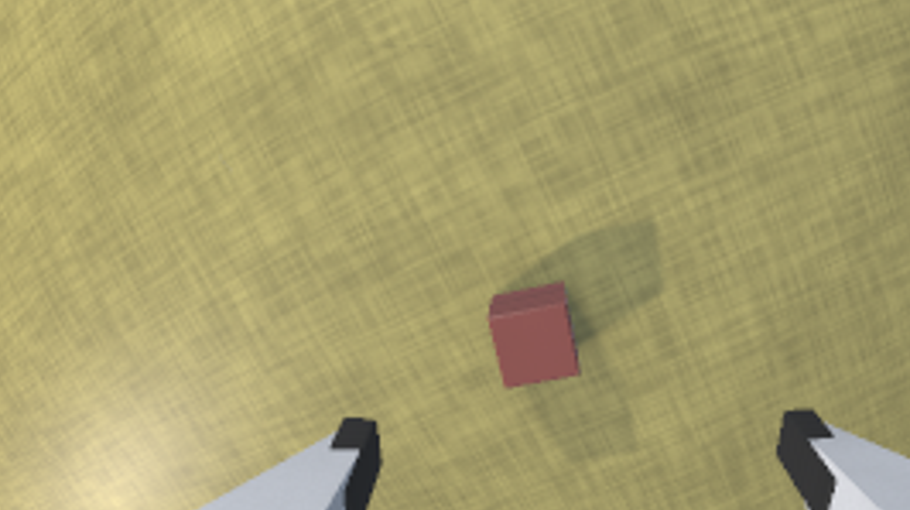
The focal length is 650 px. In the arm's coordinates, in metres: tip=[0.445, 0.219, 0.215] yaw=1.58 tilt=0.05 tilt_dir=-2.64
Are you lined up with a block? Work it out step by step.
Block: at (535, 337)
Spot straight below the gripper: (561, 264)
Offset right in the picture ≈ -0.009 m
Offset up in the picture ≈ -0.018 m
Picture right, in the arm's axes = (cos(yaw), sin(yaw)) = (cos(1.58), sin(1.58)) = (-0.009, 1.000)
Picture up, in the arm's axes = (-sin(yaw), cos(yaw)) = (-1.000, -0.009)
Move = offset right * picture right + offset up * picture up = -0.009 * (-0.009, 1.000) + (-0.018) * (-1.000, -0.009) = (0.018, -0.009) m
Goal = tip + move = (0.445, 0.219) + (0.018, -0.009) = (0.463, 0.210) m
Distance to move = sqrt(0.018^2 + (-0.009)^2) = 0.02012 m
Lined up (within 0.02 m)? 0.02012 >= 0.02, so no
